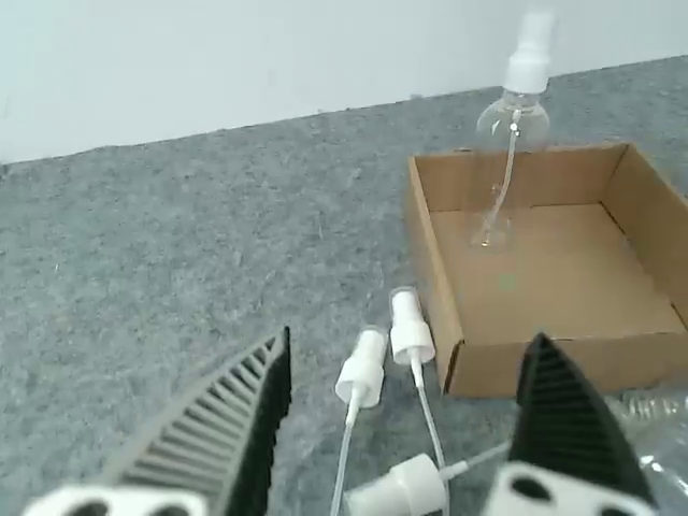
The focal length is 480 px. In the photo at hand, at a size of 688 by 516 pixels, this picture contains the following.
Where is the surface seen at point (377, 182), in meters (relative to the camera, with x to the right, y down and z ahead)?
(0.029, -0.067, 0.403)

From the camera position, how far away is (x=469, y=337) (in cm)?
28.6

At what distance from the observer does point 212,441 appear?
86mm

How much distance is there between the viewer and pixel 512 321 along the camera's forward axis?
29.3 centimetres

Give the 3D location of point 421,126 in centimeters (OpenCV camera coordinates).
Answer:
(7.6, -13.1, 46.7)

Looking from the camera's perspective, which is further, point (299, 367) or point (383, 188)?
point (383, 188)

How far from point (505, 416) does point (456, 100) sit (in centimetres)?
35.3

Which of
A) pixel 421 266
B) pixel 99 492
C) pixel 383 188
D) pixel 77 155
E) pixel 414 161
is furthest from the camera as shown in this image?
pixel 77 155

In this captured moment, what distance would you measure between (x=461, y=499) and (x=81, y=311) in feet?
0.837

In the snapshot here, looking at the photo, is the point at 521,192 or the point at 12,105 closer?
the point at 521,192

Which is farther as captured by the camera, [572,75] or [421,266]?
[572,75]

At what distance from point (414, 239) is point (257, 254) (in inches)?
4.43

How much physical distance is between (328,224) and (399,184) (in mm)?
75

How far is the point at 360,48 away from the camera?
18.13 inches

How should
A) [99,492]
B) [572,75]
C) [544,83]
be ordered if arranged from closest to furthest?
[99,492]
[544,83]
[572,75]

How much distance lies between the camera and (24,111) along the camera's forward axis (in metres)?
0.423

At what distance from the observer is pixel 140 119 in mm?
453

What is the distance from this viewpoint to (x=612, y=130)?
449 mm

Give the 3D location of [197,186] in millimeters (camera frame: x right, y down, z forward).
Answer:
(-123, -64, 410)

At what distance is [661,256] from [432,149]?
20.2cm

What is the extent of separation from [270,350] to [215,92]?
1.296 feet

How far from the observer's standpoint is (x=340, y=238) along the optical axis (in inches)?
13.97

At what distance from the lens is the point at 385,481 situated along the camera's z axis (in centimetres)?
21.3
